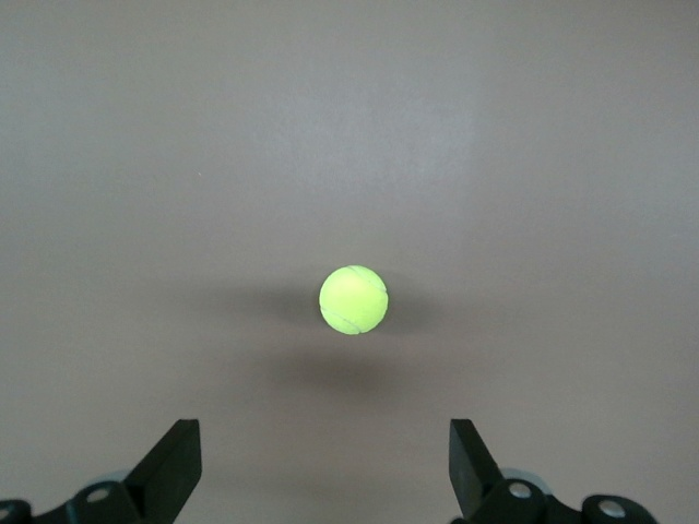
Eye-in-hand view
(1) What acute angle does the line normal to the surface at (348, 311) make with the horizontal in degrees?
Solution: 77
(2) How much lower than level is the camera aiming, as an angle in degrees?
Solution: 83
